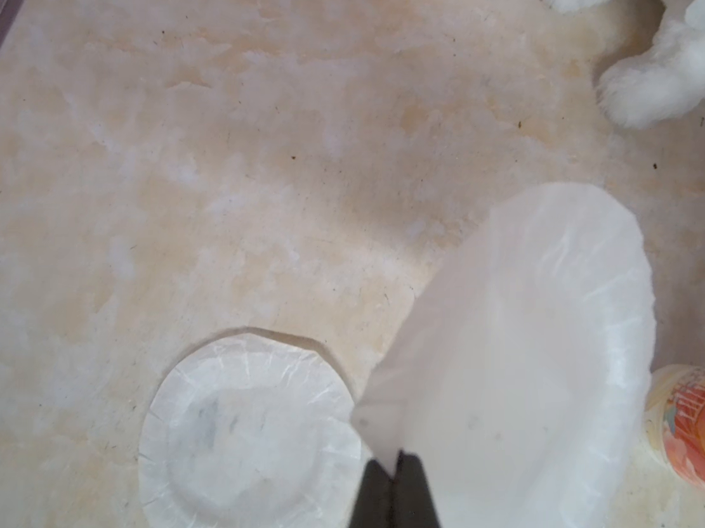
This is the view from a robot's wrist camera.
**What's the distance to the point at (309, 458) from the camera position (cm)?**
25.1 cm.

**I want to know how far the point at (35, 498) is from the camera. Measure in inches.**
9.9 in.

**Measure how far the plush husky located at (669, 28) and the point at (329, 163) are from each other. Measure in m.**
0.207 m.

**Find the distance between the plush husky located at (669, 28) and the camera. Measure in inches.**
8.6 in.

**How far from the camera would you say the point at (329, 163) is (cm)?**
26.5 cm.

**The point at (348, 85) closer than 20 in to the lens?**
Yes.

